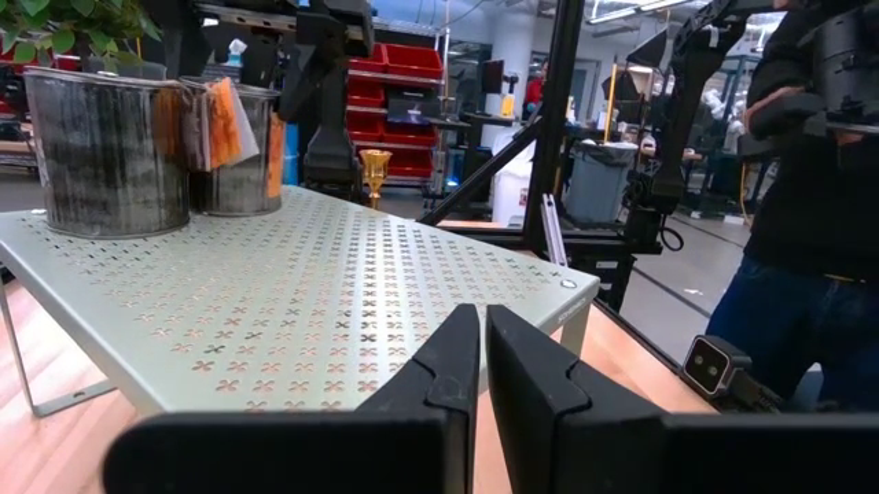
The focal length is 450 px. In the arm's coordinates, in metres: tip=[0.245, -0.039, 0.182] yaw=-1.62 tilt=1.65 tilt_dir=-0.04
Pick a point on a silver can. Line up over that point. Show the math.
Silver can: pixel (107, 129)
Spot straight below the gripper: (463, 470)
Offset right in the picture ≈ -0.203 m
Offset up in the picture ≈ 0.154 m
Picture right, in the arm's axes = (cos(yaw), sin(yaw)) = (cos(-1.62), sin(-1.62)) = (-0.049, -0.999)
Picture up, in the arm's axes = (-sin(yaw), cos(yaw)) = (0.999, -0.049)
Move = offset right × picture right + offset up × picture up = -0.203 × (-0.049, -0.999) + 0.154 × (0.999, -0.049) = (0.164, 0.195) m
Goal = tip + move = (0.245, -0.039) + (0.164, 0.195) = (0.409, 0.156) m
Distance to move = √(0.164² + 0.195²) = 0.255 m
Lined up before moving (within 0.02 m)? 0.255 ≥ 0.02, so no
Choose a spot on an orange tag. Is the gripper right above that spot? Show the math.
Orange tag: pixel (276, 135)
Spot straight below the gripper: (463, 470)
Offset right in the picture ≈ -0.140 m
Offset up in the picture ≈ 0.242 m
Picture right, in the arm's axes = (cos(yaw), sin(yaw)) = (cos(-1.62), sin(-1.62)) = (-0.049, -0.999)
Picture up, in the arm's axes = (-sin(yaw), cos(yaw)) = (0.999, -0.049)
Move = offset right × picture right + offset up × picture up = -0.140 × (-0.049, -0.999) + 0.242 × (0.999, -0.049) = (0.249, 0.128) m
Goal = tip + move = (0.245, -0.039) + (0.249, 0.128) = (0.494, 0.089) m
Distance to move = √(0.249² + 0.128²) = 0.280 m
Lined up (within 0.02 m)? 0.280 ≥ 0.02, so no
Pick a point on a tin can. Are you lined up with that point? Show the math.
Tin can: pixel (236, 191)
Spot straight below the gripper: (463, 470)
Offset right in the picture ≈ -0.160 m
Offset up in the picture ≈ 0.220 m
Picture right, in the arm's axes = (cos(yaw), sin(yaw)) = (cos(-1.62), sin(-1.62)) = (-0.049, -0.999)
Picture up, in the arm's axes = (-sin(yaw), cos(yaw)) = (0.999, -0.049)
Move = offset right × picture right + offset up × picture up = -0.160 × (-0.049, -0.999) + 0.220 × (0.999, -0.049) = (0.228, 0.149) m
Goal = tip + move = (0.245, -0.039) + (0.228, 0.149) = (0.473, 0.110) m
Distance to move = √(0.228² + 0.149²) = 0.272 m
Lined up (within 0.02 m)? 0.272 ≥ 0.02, so no
